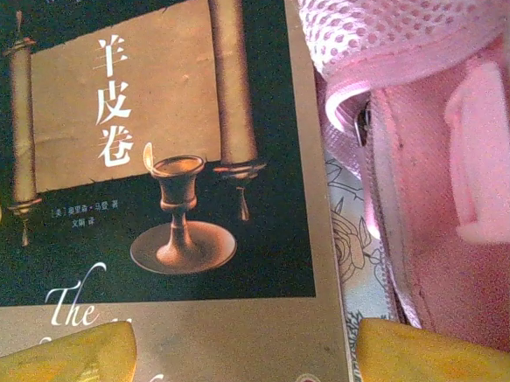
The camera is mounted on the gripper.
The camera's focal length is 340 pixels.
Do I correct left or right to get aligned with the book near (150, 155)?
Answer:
To line up with the book, the gripper must shift left.
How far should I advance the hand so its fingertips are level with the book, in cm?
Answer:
Ignoring sideways offset, the book is ahead of the fingertips along the approach axis by 4.5 cm.
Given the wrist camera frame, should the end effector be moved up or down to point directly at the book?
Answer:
In the gripper's camera frame, the direction toward the book is up.
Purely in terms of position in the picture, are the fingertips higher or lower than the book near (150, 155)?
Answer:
The fingertips are lower in the picture.
